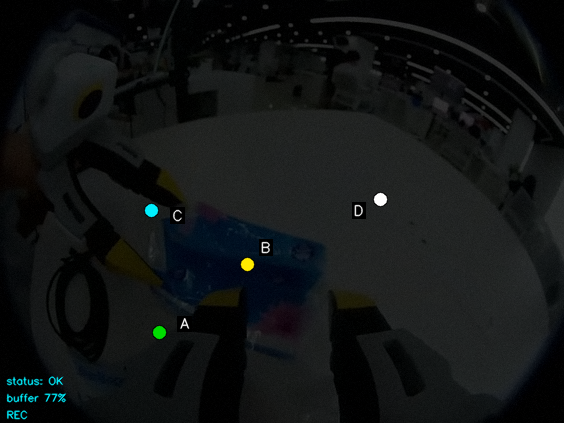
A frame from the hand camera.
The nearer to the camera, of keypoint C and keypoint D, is keypoint C.
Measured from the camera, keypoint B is one hundred thirty-one millimetres away.
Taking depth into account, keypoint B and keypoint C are one hundred fifty-three millimetres apart.
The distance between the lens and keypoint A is ninety-nine millimetres.
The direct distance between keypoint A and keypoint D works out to three hundred ten millimetres.
